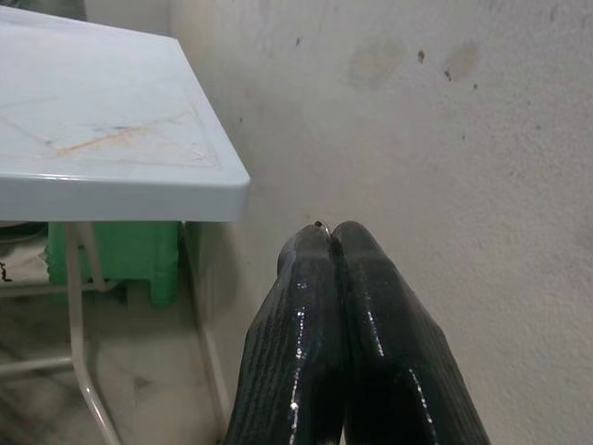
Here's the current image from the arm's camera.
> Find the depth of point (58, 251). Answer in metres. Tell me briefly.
The camera is 0.887m from point (58, 251).
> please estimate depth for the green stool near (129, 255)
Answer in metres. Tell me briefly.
Maybe 0.984m.
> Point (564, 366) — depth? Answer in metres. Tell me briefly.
Roughly 0.203m.
